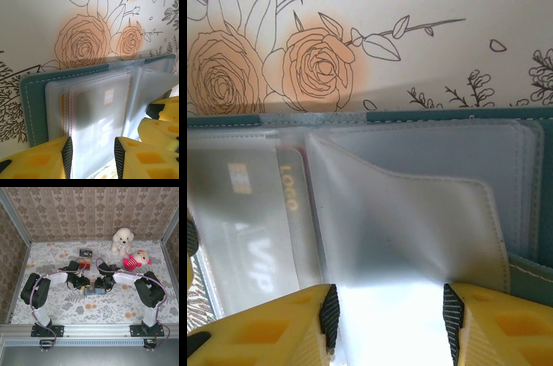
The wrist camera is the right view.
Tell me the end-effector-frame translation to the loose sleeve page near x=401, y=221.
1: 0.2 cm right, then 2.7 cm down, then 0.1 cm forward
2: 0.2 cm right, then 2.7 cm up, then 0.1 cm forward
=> 2: 0.2 cm right, then 2.7 cm up, then 0.1 cm forward
